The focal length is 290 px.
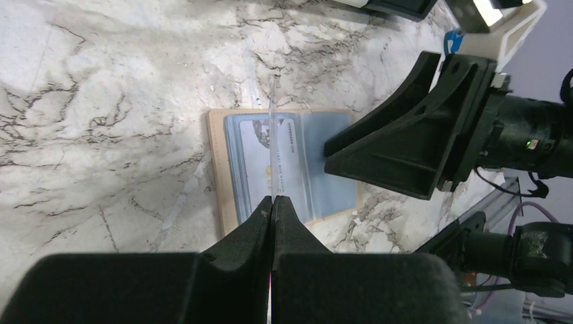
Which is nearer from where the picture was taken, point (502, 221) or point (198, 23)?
point (198, 23)

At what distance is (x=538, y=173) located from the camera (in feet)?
0.74

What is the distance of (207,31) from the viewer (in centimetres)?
21.4

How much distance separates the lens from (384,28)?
36.0cm

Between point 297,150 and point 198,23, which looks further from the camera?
point 297,150

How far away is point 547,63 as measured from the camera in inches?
21.65

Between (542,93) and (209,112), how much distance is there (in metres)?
0.66

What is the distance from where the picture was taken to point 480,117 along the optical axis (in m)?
0.19

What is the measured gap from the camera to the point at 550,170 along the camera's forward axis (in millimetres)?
218

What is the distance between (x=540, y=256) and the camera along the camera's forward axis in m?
0.36

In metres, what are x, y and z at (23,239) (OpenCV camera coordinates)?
(-0.135, 0.037, 0.147)

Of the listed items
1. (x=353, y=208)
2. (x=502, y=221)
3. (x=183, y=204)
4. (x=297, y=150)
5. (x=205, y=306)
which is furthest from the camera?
(x=502, y=221)

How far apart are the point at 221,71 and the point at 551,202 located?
72.3 cm

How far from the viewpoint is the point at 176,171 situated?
0.643ft

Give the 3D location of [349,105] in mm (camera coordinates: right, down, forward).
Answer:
(64, -64, 311)

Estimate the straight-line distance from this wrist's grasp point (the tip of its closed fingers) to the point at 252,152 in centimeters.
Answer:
7.9

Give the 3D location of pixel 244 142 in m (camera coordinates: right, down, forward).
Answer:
(-0.033, -0.017, 0.216)

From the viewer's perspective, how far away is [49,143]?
155mm

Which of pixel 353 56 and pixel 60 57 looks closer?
pixel 60 57

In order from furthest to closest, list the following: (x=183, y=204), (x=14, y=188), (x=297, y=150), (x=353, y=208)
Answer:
(x=353, y=208), (x=297, y=150), (x=183, y=204), (x=14, y=188)

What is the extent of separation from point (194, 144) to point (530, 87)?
0.67 m

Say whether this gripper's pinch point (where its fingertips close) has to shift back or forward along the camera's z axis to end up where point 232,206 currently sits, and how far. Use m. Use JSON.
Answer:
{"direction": "forward", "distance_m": 0.064}

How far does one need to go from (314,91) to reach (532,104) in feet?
0.56

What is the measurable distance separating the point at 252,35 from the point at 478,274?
51.2 centimetres

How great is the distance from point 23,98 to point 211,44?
0.386 feet

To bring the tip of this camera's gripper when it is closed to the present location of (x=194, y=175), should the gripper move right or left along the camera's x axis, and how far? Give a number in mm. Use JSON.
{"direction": "left", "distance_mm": 58}

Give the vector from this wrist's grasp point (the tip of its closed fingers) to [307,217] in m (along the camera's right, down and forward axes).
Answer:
(0.023, 0.026, 0.107)
